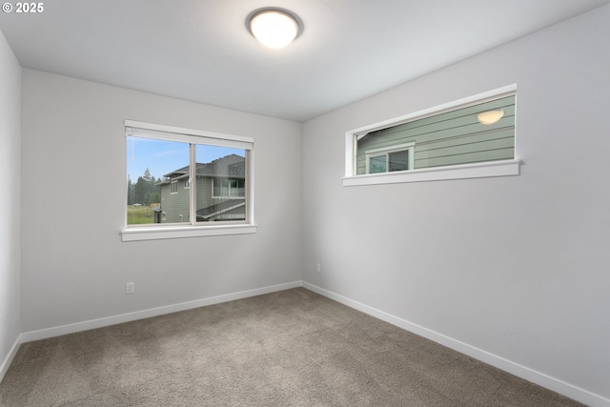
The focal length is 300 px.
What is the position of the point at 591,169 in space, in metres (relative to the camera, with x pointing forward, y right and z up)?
(1.86, 1.79, 0.21)

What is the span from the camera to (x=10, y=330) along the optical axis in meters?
2.32

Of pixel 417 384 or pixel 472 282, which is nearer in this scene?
pixel 417 384

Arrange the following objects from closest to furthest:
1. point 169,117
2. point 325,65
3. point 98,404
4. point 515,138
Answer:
1. point 98,404
2. point 515,138
3. point 325,65
4. point 169,117

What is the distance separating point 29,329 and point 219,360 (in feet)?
5.93

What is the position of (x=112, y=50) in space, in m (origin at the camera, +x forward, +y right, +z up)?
(2.33, -1.50, 1.20)

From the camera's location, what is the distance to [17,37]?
2.15 m

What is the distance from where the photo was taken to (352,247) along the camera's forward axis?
11.8 ft

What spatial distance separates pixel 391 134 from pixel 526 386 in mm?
2433

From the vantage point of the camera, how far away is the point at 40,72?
2670mm

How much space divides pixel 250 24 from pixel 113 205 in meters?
2.25

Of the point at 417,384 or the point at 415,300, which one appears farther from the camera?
the point at 415,300

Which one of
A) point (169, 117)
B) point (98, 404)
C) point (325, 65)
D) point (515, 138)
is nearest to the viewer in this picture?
point (98, 404)

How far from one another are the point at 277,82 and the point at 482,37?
5.75ft

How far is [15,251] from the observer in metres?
2.46

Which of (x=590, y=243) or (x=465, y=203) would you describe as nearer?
(x=590, y=243)

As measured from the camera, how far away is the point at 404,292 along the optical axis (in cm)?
297

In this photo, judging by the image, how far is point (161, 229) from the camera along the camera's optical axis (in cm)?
334

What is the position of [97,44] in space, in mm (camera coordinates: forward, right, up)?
(2242, -1563, 1200)

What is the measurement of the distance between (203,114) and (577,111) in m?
3.45

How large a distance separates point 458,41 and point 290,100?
183 cm

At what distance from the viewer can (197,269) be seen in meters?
3.56

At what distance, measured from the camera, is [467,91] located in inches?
97.5
